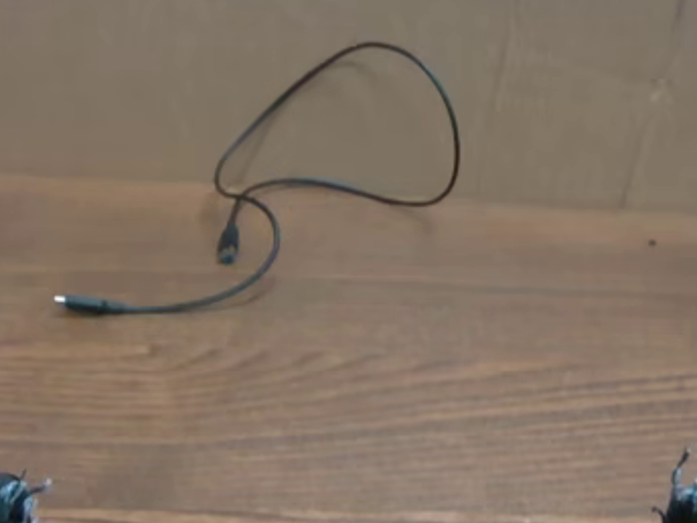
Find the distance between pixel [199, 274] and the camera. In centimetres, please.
47.1 cm.

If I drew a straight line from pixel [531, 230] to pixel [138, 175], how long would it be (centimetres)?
36.1 cm.

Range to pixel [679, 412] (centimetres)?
37.6 cm.

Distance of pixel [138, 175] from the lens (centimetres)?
61.5 cm.

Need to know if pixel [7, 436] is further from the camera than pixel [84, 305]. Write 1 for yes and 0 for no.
0

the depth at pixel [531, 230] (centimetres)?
57.8 cm.

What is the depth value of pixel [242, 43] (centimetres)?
56.5 cm.

